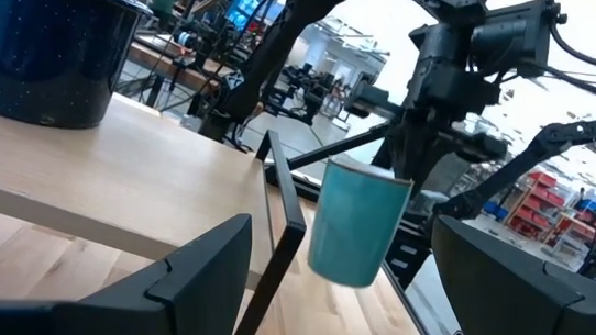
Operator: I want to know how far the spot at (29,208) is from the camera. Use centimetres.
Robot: 16.5 cm
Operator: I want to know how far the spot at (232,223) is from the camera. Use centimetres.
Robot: 9.8 cm
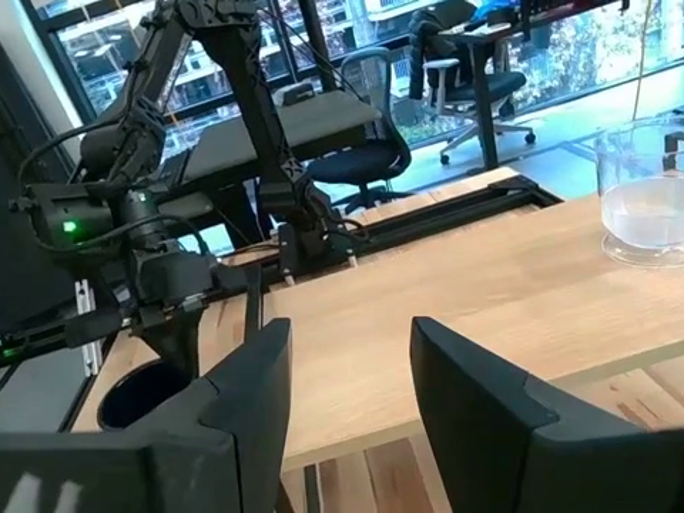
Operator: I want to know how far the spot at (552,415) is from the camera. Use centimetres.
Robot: 6.4 cm
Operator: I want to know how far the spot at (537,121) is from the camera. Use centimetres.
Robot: 383.3 cm
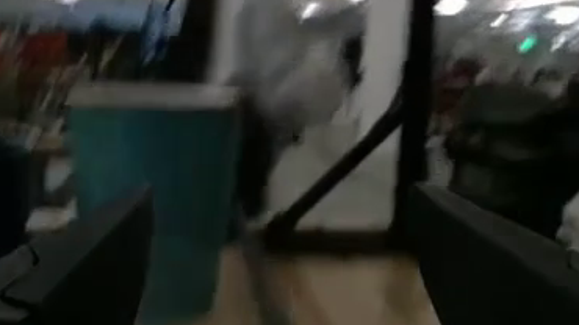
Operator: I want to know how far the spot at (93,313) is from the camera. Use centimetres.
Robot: 7.3 cm
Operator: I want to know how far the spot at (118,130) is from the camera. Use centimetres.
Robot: 23.9 cm
